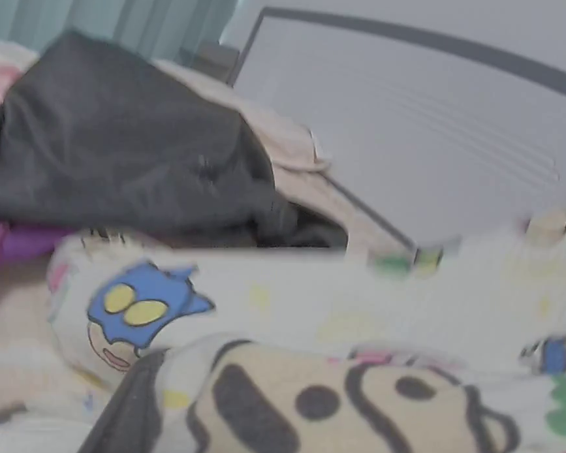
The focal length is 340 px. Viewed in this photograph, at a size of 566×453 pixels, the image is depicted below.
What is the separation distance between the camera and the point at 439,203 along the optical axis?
70.1 centimetres

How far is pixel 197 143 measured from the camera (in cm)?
31.8

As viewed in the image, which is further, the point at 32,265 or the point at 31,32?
the point at 31,32

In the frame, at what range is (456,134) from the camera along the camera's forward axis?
685 millimetres

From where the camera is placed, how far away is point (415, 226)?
733mm

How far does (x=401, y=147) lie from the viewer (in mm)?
771

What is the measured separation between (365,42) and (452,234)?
1.769 ft

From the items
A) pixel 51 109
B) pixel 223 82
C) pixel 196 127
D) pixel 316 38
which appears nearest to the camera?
pixel 51 109

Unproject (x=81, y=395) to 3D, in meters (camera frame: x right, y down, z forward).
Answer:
(-0.094, 0.090, 0.143)

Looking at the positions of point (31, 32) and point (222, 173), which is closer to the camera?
point (222, 173)

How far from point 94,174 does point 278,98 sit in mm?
952

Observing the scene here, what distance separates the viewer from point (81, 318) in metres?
0.132

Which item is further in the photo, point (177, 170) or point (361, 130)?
point (361, 130)

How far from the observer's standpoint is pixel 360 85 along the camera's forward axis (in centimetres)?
86.5

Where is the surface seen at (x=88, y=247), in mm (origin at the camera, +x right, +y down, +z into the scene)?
(-106, 14, 167)

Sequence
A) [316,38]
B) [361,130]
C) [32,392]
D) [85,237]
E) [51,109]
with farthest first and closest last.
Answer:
1. [316,38]
2. [361,130]
3. [51,109]
4. [85,237]
5. [32,392]

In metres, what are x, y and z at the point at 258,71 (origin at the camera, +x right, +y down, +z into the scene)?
(-0.067, -0.561, 1.172)

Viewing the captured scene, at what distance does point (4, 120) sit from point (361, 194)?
0.758m

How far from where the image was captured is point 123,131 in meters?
0.259

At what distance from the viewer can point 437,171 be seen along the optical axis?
27.89 inches

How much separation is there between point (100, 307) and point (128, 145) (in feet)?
0.565

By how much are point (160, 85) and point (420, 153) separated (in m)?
0.599

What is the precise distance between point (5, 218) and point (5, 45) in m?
0.913
